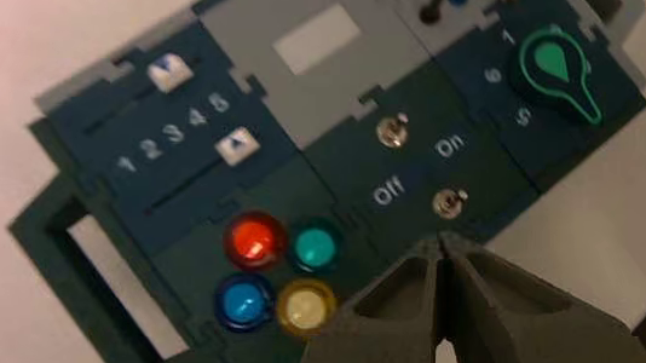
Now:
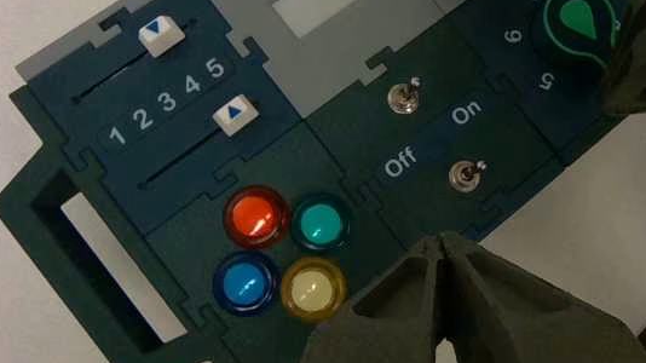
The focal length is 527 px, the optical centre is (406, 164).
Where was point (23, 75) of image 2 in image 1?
[41, 107]
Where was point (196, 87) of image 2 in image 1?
[202, 120]
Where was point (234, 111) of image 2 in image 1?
[235, 143]
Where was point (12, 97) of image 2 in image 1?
[30, 127]
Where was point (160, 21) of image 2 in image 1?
[169, 59]
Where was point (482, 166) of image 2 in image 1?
[463, 195]
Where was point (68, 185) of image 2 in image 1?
[79, 210]
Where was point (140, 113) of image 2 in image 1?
[148, 143]
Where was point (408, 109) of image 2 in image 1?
[395, 142]
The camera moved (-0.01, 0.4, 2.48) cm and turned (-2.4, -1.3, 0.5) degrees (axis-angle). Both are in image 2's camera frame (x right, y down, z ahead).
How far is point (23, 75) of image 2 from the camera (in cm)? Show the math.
Same point in image 1: (41, 107)
Lens distortion: small
With the camera's turn undone = (41, 107) rotated by (2.4, 1.3, -0.5) degrees = (56, 89)
Disparity in x = 56 - 23 = 33 px
Pixels from centre = 56 - 406 = -350 px
Depth = (focal length · move right - pixels from centre · move ahead) / disparity = (527 · (-0.01) - (-350) · 2.48) / 33 = (-5.27 - (-868)) / 33 = 862.73 / 33 = 26.1 cm
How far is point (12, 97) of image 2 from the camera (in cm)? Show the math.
Same point in image 1: (30, 127)
Lens distortion: small
With the camera's turn undone = (30, 127) rotated by (2.4, 1.3, -0.5) degrees = (46, 109)
Disparity in x = 46 - 12 = 34 px
Pixels from centre = 46 - 406 = -360 px
Depth = (focal length · move right - pixels from centre · move ahead) / disparity = (527 · (-0.01) - (-360) · 2.48) / 34 = (-5.27 - (-892.8)) / 34 = 887.53 / 34 = 26.1 cm
